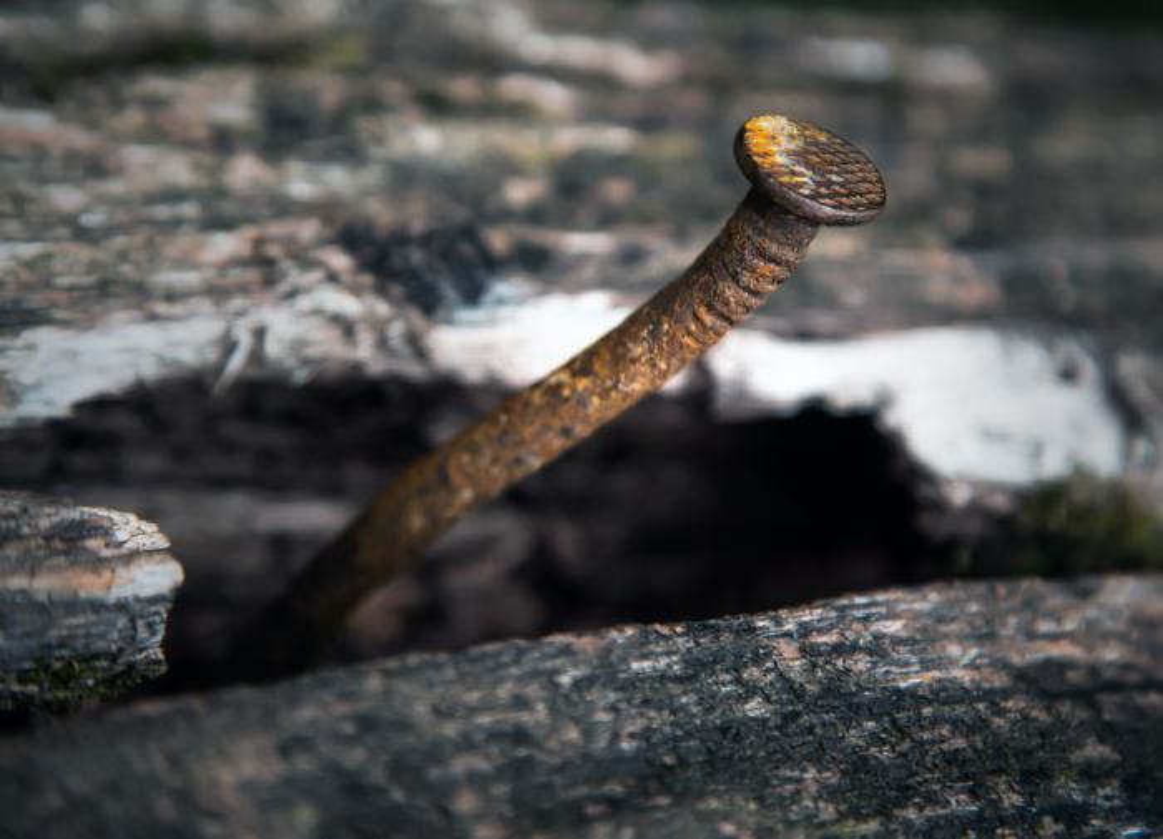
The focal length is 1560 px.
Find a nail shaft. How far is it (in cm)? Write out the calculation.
Position in the image: (542, 422)
Edges: (258, 647), (881, 198)
Span in the image = √((881 − 258)² + (647 − 198)²) = 768 px
Actual span ≈ 4.7 cm
Depth = focal length × actual span / span in the image = 1560 × 4.7 / 768 = 9.5 cm
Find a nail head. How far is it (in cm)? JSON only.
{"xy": [809, 170], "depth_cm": 8.7}
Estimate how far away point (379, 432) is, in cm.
12.1
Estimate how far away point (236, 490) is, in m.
0.121
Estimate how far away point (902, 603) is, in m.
0.097
